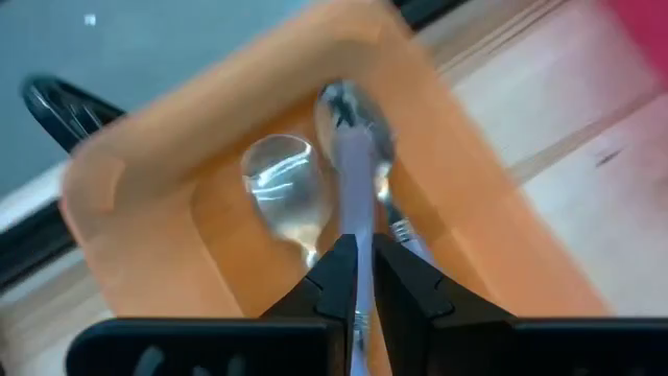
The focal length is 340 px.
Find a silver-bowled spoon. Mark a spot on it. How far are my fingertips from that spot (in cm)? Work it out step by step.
Where the fingertips would meet: at (367, 250), depth ≈ 11.0 cm
Silver-bowled spoon: at (284, 182), depth ≈ 15.3 cm
Ahead = object depth - fingertip depth = 15.3 - 11.0 = 4.3 cm
Right of the fingertips ≈ -3.4 cm
Down from the fingertips ≈ -2.3 cm
Distance = √(ahead² + right² + down²) = √(4.3² + (-3.4)² + (-2.3)²) = 5.9 cm
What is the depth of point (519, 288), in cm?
15.7
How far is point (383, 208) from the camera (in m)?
0.151
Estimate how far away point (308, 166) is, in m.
0.154
